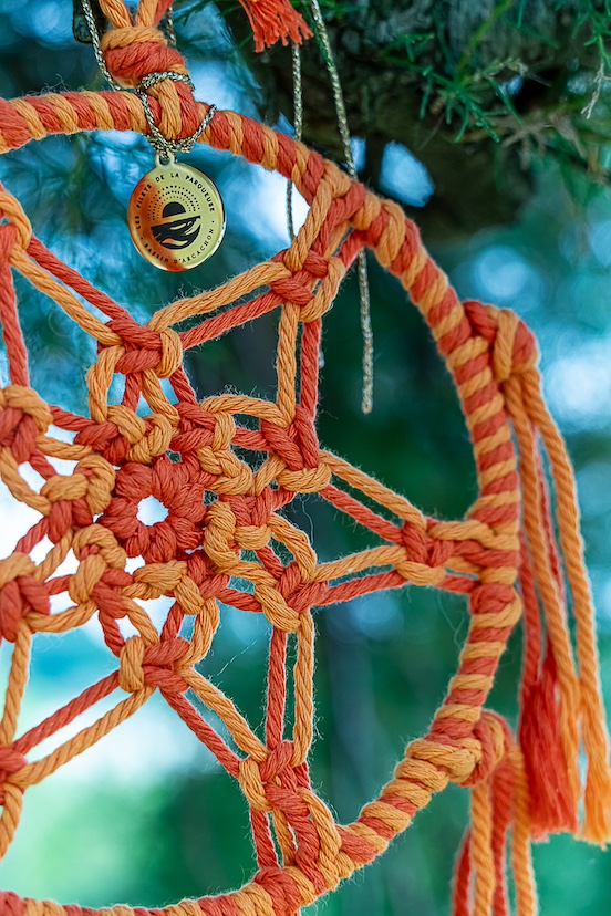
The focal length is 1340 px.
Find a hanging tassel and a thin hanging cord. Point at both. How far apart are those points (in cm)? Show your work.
Hanging tassel: at (542, 724), depth ≈ 30.0 cm
Thin hanging cord: at (298, 125), depth ≈ 29.8 cm
Offset in the image plane ≈ 14.4 cm
Depth offset = 30.0 − 29.8 = 0.2 cm
Total distance = √(offset in the image plane² + depth offset²) = √(14.4² + 0.2²) = 14.4 cm
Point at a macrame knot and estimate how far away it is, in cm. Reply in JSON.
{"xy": [147, 62], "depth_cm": 26.3}
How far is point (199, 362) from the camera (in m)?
0.361
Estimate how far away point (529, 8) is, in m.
0.320
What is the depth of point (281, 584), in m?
0.272
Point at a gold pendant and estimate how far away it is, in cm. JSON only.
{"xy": [175, 216], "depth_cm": 26.8}
